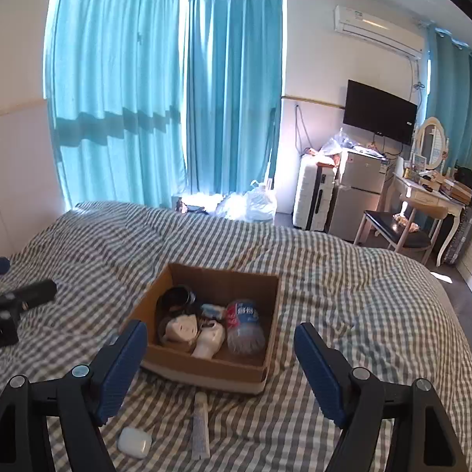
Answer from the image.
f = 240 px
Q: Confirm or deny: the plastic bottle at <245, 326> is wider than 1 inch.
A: Yes.
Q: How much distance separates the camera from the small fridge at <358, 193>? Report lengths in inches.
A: Approximately 66.5 inches.
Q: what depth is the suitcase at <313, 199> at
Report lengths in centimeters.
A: Approximately 181.5 centimeters.
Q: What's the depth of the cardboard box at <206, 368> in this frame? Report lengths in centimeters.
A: Approximately 30.1 centimeters.
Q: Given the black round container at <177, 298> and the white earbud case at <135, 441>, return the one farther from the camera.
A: The black round container.
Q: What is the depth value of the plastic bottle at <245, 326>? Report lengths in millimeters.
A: Approximately 386 millimeters.
